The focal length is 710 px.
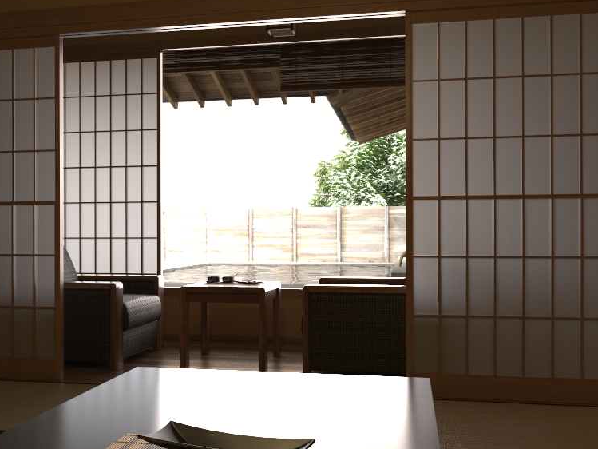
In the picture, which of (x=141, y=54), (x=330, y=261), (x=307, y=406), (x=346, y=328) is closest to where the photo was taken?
(x=307, y=406)

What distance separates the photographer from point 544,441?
2.84 meters

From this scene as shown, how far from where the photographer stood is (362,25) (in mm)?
5311

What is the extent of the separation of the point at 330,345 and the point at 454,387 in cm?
74

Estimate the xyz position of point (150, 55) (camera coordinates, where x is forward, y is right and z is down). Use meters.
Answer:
(5.58, -1.18, -1.34)

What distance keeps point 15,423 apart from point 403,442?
6.77 feet

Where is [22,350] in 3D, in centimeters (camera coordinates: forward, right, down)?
(668, -267, 121)

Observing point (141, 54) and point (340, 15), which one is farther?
point (141, 54)

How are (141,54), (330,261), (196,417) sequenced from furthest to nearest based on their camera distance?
(330,261) → (141,54) → (196,417)

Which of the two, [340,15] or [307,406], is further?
[340,15]

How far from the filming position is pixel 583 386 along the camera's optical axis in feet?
11.4

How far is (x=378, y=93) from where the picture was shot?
750 centimetres

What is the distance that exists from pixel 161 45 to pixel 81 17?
1712 millimetres

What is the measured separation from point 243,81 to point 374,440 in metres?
5.71

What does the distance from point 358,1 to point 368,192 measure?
474 inches

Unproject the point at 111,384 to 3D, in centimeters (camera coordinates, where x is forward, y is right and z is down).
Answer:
(214, -58, 49)

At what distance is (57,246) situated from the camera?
153 inches

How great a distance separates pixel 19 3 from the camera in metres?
3.93

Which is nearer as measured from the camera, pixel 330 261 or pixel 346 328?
pixel 346 328

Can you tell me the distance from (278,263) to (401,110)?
330cm

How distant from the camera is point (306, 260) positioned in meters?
11.5

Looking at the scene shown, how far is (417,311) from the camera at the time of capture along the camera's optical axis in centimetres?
628

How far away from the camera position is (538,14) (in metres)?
3.54
